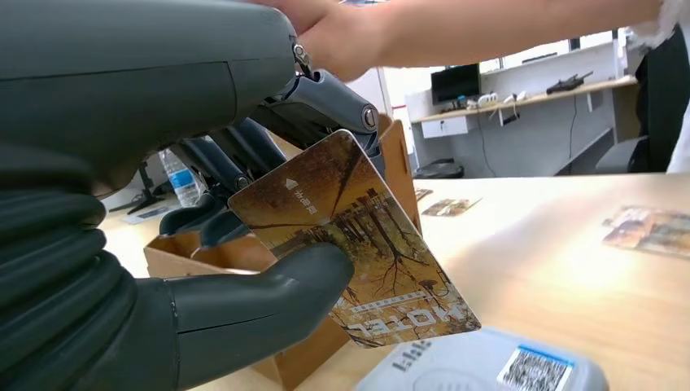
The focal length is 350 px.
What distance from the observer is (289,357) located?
0.622 feet

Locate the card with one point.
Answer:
(359,244)

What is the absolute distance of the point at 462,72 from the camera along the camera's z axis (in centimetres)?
238.6
